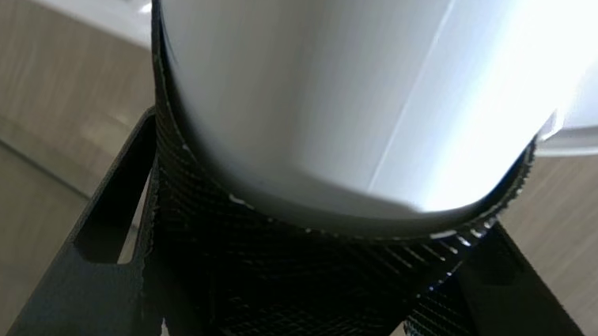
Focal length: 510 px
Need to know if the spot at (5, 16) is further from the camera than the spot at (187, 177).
Yes

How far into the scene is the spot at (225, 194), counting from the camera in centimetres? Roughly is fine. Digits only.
6

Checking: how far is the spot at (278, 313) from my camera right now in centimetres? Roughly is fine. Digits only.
8

